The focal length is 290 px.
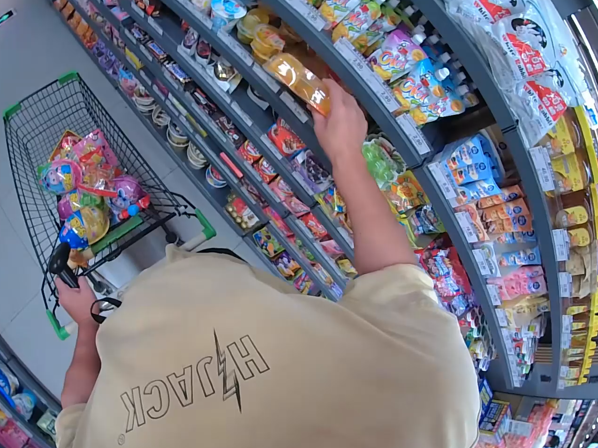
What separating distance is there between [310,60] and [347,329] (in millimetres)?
762

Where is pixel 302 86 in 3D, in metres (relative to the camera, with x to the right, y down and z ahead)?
(0.015, -0.278, 0.541)

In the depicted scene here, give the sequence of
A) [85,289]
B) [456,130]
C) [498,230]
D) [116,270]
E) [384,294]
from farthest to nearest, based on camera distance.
[116,270], [456,130], [498,230], [85,289], [384,294]

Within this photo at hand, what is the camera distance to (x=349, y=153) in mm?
508

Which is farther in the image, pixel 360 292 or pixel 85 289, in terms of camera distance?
pixel 85 289

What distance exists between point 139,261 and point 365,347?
1.435m

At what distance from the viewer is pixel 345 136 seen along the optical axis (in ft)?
1.664

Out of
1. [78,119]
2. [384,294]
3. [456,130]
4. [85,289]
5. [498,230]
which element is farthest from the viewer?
[78,119]

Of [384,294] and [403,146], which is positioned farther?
[403,146]

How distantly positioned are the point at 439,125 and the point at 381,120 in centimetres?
21.1

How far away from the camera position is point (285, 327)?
0.935 ft

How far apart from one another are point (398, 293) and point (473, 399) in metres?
0.206

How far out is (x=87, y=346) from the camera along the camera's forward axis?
43.6 centimetres

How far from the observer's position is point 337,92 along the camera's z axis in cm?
50.2

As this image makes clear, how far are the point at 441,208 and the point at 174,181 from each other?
1494 mm

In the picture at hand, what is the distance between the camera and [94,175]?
84.6 centimetres

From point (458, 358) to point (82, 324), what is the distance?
683 millimetres

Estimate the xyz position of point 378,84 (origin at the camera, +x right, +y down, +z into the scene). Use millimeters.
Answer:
(179, -292, 550)

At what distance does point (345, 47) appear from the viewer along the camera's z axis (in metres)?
0.524

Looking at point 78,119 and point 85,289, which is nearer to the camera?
point 85,289

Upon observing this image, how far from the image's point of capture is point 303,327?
0.283m

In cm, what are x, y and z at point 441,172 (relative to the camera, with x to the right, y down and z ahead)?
(33.4, -11.4, 60.4)

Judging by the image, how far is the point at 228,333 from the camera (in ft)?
0.938
